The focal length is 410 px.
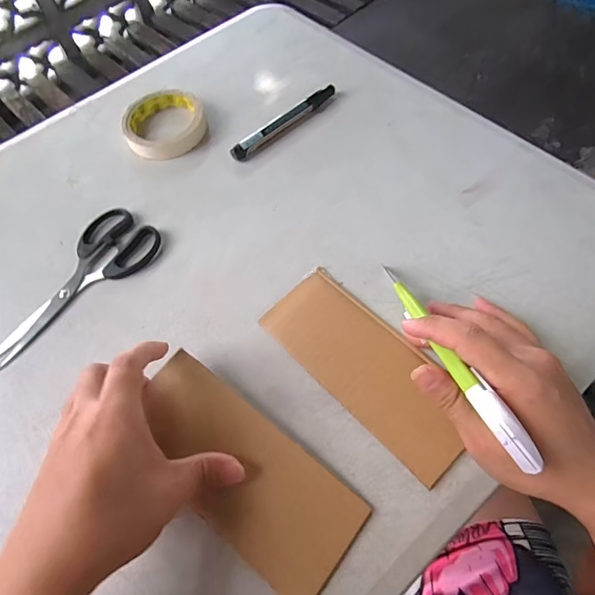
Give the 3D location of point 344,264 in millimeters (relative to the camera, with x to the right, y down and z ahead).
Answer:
(43, -30, 371)

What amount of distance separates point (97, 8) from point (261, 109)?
219.2 cm

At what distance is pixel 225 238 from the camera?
40.1 cm

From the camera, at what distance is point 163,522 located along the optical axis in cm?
23.0

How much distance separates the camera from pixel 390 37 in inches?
69.18

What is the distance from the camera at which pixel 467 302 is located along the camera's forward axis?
1.098ft

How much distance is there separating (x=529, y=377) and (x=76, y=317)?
0.360 m

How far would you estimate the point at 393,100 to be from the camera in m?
0.452

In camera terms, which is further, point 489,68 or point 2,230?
point 489,68

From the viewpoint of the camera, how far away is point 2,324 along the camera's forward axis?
0.373 m

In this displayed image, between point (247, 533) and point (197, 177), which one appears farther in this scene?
point (197, 177)

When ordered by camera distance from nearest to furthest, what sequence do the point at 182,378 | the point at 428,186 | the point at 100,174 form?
the point at 182,378 → the point at 428,186 → the point at 100,174

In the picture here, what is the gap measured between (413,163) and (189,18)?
2.557 m

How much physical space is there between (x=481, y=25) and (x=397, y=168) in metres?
1.898

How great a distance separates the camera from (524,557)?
0.416 metres

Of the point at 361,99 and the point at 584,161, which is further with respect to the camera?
the point at 584,161

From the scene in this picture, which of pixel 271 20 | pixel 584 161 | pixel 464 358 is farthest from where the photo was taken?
pixel 584 161

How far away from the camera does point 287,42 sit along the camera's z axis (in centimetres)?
51.9

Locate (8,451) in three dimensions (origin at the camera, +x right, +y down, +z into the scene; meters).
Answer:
(-0.225, 0.120, 0.317)

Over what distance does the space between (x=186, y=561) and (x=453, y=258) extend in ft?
1.020

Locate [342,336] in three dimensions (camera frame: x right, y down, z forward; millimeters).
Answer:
(36, 32, 330)

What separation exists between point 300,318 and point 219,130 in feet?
0.856

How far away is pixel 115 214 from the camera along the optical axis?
0.411m
